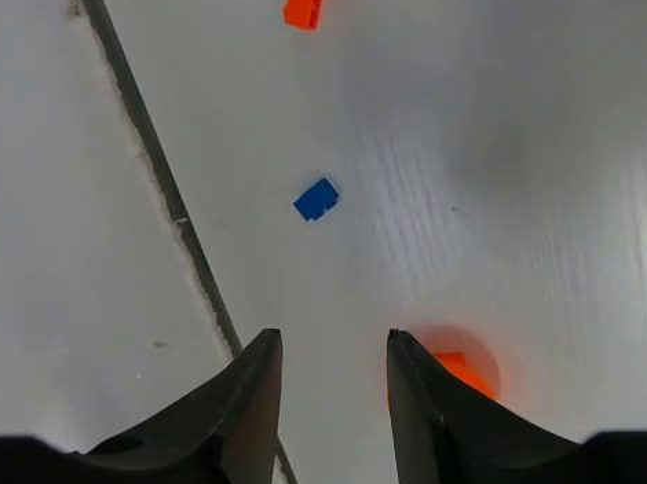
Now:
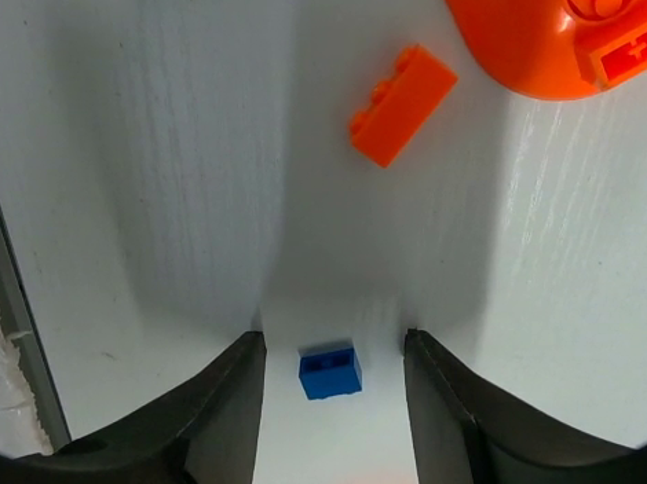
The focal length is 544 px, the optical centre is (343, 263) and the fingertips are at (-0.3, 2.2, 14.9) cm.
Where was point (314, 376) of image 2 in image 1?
[305, 201]
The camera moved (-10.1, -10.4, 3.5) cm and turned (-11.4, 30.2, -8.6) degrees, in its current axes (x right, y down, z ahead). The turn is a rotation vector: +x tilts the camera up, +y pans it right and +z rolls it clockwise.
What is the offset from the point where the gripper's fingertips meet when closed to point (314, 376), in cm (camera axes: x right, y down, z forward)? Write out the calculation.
In image 1: (305, 201)
Lens distortion: small
Without the rotation = (305, 201) rotated by (11.4, -30.2, 8.6) degrees = (-14, 28)
Shift in y = 28 - 376 = -348 px
Pixels from centre = 28 - 263 = -235 px
Depth = (focal length * move down - pixels from centre * move ahead) / shift = (544 * (-10.4) - (-235) * 3.5) / (-348) = (-5657.6 - (-822.5)) / (-348) = -4835.1 / (-348) = 13.9 cm
Right of the camera = (x - centre x) * depth / focal length = (314 - 343) * 13.9 / 544 = -0.7 cm
Down from the camera = (y - centre y) * depth / focal length = (376 - 263) * 13.9 / 544 = 2.9 cm
Offset = (right, down, depth) - fingertips = (-0.7, 2.9, 13.9) - (-0.3, 2.2, 14.9) = (-0.4, 0.7, -1.0) cm
Would the fingertips close on that exact spot? yes
